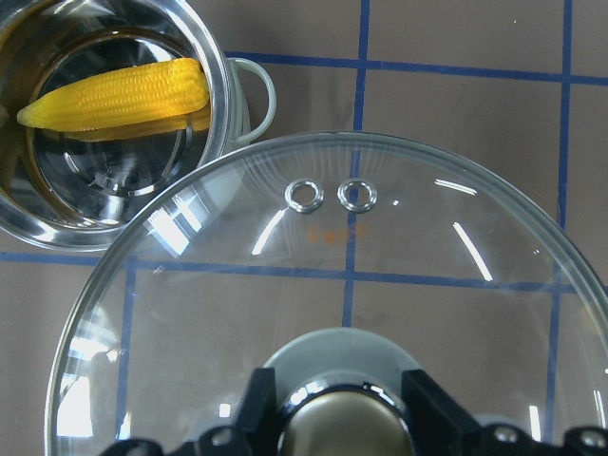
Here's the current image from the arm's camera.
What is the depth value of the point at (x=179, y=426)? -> about 21.9 cm
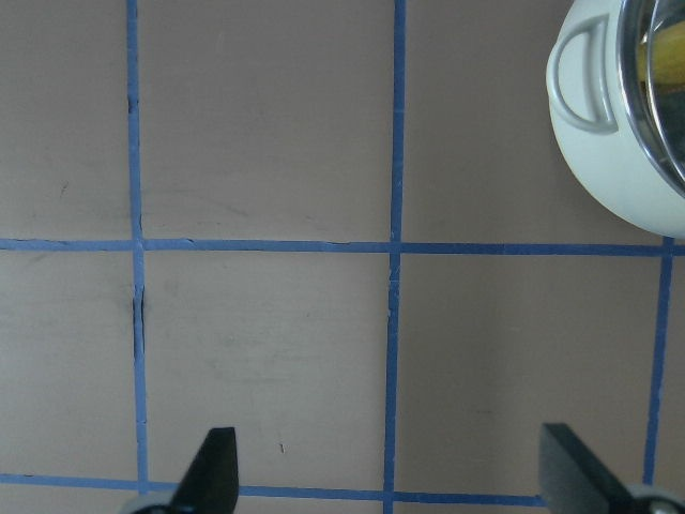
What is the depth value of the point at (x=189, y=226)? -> about 45.7 cm
